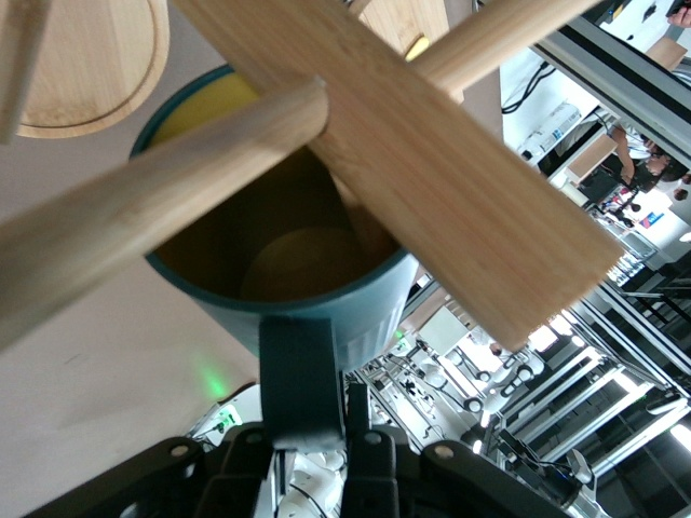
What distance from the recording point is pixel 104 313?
1.592 ft

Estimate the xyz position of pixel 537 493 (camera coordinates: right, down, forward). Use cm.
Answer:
(4.3, 5.3, 9.5)

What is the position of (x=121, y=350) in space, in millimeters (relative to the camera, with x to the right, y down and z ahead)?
(-313, 119, 572)

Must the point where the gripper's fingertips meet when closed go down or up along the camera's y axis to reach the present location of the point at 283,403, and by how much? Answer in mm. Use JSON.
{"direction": "up", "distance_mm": 31}

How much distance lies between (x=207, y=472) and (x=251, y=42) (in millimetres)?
105

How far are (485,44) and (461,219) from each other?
30mm

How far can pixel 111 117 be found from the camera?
300mm

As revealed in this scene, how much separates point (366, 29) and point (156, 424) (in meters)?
1.010

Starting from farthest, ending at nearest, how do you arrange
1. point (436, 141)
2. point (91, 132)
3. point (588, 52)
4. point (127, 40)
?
point (588, 52) > point (91, 132) > point (127, 40) > point (436, 141)

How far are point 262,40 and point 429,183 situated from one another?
3.8cm

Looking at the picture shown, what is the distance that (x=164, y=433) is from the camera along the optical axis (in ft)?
3.246

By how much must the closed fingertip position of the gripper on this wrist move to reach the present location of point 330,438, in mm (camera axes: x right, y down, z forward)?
(6, -23, -71)

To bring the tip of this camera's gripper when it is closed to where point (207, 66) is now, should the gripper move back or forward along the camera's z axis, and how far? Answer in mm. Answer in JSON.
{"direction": "forward", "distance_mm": 169}

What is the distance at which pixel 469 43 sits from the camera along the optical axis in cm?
6.7

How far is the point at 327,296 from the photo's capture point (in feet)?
0.289

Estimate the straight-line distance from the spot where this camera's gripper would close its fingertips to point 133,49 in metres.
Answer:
0.268

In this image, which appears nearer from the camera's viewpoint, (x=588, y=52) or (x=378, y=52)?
(x=378, y=52)

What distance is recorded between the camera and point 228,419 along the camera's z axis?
112.7 cm

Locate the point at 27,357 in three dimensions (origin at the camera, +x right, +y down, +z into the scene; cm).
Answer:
(-35.0, 10.3, 45.2)

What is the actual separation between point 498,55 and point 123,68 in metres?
0.292

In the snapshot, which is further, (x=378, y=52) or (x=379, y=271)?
(x=379, y=271)

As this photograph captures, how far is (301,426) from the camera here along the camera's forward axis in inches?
3.66

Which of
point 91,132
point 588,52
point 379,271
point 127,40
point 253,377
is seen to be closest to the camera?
point 379,271

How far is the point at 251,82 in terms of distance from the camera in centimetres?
6.9

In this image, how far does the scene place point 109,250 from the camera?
0.201 ft

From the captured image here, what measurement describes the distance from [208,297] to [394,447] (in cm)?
6.7

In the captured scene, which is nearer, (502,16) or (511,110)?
(502,16)
